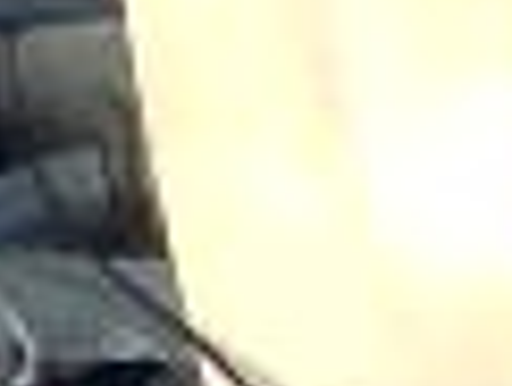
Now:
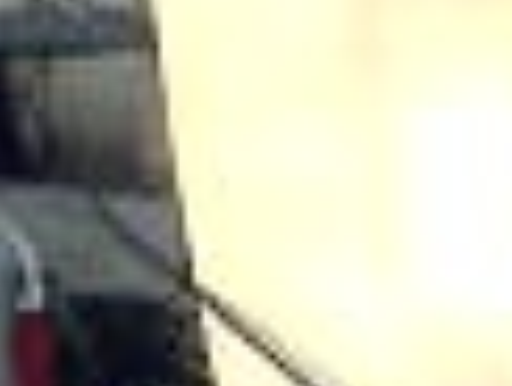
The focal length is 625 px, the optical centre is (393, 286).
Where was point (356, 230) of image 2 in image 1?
[384, 290]
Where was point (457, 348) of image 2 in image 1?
out of view
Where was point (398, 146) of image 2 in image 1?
[438, 196]
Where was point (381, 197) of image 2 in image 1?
[416, 254]
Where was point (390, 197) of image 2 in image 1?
[427, 255]
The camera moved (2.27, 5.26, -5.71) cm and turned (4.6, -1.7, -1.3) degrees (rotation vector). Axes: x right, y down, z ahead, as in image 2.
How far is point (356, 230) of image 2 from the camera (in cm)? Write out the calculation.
Match in image 1: (384, 290)
Lens distortion: small
Corrected for the turn = (384, 290) rotated by (-4.6, 1.7, 1.3) degrees = (402, 340)
Parallax in y = 340 - 230 = 110 px
Pixels from centre = 340 - 286 = 54 px
Depth = (focal length * move down - pixels from centre * move ahead) / parallax = (625 * 5.26 - 54 * (-5.71)) / 110 = (3287.5 - (-308.34)) / 110 = 3595.84 / 110 = 32.7 cm
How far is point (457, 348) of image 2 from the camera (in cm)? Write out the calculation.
Match in image 1: out of view, so can't triangulate
Estimated depth ~ 31.5 cm
